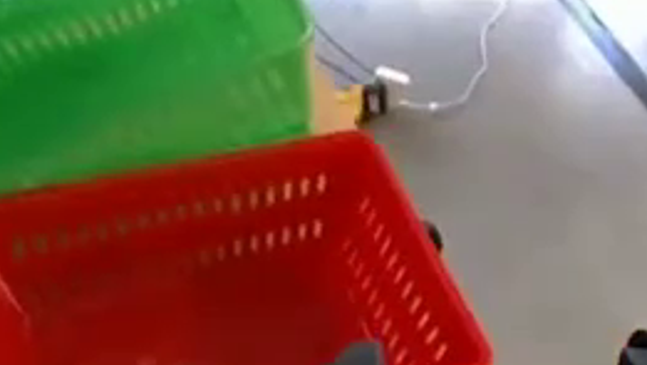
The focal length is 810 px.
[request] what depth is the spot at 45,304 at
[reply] About 33.0 cm from the camera.
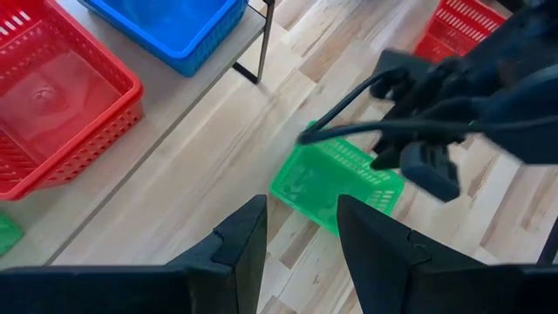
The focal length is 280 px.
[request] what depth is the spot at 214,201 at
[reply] About 38.1 cm from the camera.
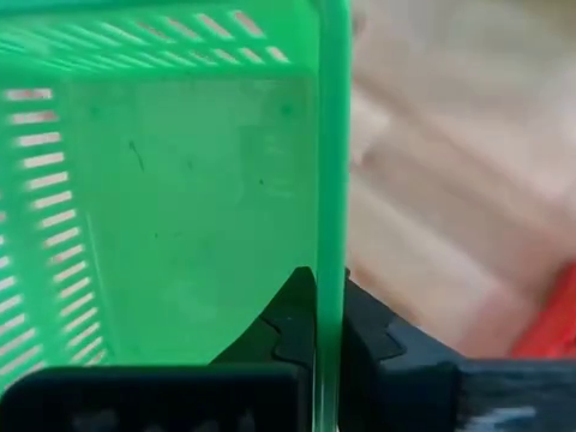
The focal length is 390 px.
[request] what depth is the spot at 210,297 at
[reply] About 16.3 cm from the camera.
